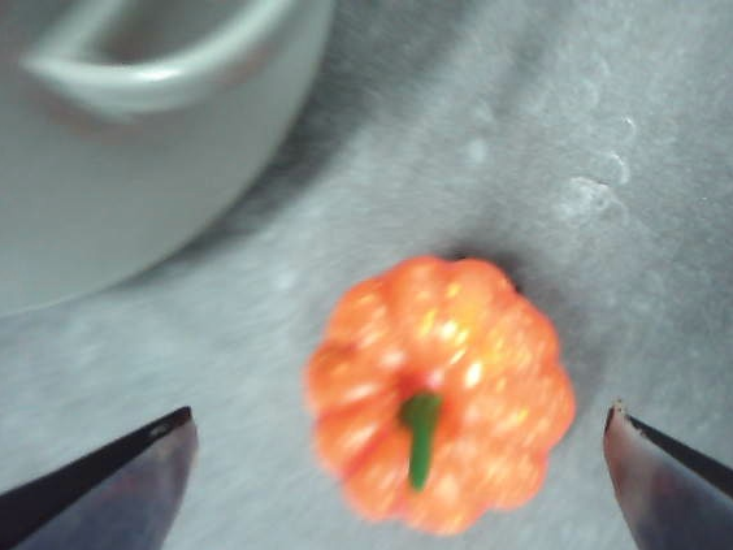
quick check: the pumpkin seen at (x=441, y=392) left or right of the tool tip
For the pumpkin seen at (x=441, y=392), it's right.

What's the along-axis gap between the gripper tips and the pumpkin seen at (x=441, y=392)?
Approx. 31 mm.

